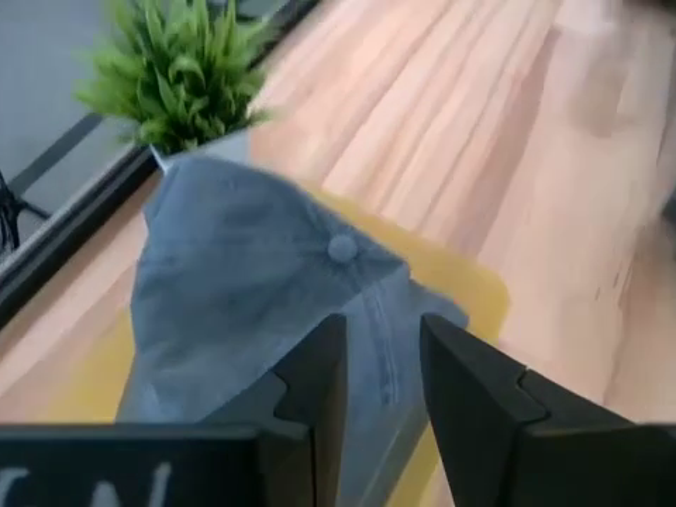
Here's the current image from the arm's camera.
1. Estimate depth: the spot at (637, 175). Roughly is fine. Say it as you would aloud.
Forty-one centimetres.
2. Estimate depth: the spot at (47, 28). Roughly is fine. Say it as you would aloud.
One hundred ninety-six centimetres.
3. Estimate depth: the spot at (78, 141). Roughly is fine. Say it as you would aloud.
One hundred sixty-three centimetres.
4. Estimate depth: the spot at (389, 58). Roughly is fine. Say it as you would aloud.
Forty-nine centimetres.
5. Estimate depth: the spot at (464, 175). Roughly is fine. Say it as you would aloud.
Forty-one centimetres.
